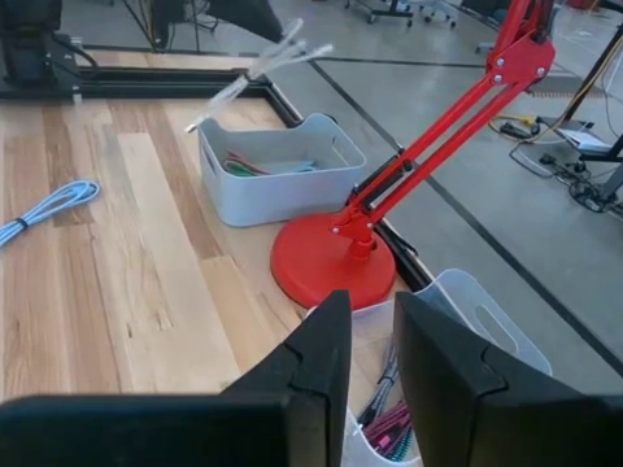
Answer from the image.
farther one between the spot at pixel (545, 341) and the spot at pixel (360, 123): The spot at pixel (360, 123).
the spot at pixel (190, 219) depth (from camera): 52.4 centimetres.
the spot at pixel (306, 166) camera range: 65.4 centimetres.
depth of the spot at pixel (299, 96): 308.7 centimetres.
